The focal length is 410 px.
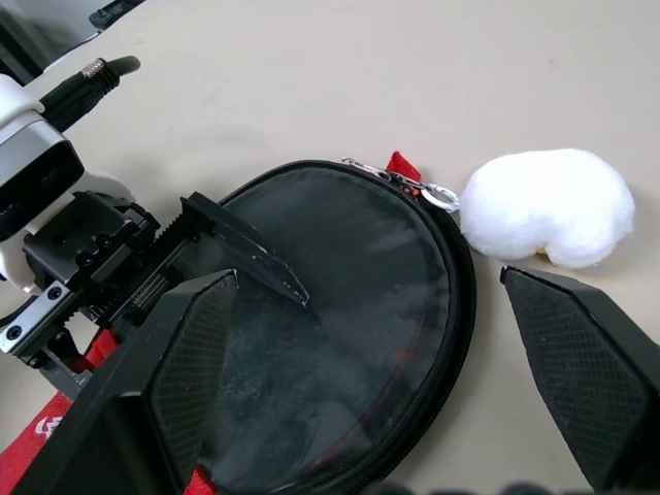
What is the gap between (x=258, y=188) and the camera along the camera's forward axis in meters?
0.247

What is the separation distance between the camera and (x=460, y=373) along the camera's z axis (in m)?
0.167

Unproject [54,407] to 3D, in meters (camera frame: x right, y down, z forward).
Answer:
(-0.130, 0.077, 0.193)

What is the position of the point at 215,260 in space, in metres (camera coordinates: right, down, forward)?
(-0.053, 0.006, 0.199)

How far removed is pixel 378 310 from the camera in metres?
0.176

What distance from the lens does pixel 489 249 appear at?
186mm

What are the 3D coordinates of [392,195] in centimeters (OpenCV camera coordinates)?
(3.5, -2.7, 20.9)

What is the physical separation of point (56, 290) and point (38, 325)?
14mm

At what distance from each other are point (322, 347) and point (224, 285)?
0.091m

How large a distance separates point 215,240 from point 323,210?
0.060 metres

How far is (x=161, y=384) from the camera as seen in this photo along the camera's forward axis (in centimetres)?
6.2

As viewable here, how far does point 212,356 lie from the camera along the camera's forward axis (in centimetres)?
8.4

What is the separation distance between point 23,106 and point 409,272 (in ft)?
0.507

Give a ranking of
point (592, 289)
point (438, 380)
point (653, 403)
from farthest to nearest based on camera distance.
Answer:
point (438, 380) → point (592, 289) → point (653, 403)

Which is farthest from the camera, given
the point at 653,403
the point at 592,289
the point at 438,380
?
the point at 438,380

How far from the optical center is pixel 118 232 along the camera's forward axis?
0.160 metres

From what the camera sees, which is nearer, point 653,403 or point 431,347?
point 653,403

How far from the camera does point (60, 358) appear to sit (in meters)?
0.157

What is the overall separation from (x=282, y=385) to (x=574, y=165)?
153 mm

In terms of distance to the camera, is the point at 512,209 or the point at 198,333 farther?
the point at 512,209

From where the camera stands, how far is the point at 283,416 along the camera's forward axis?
0.164 metres

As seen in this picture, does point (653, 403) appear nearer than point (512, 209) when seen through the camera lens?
Yes

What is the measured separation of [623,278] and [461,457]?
99mm
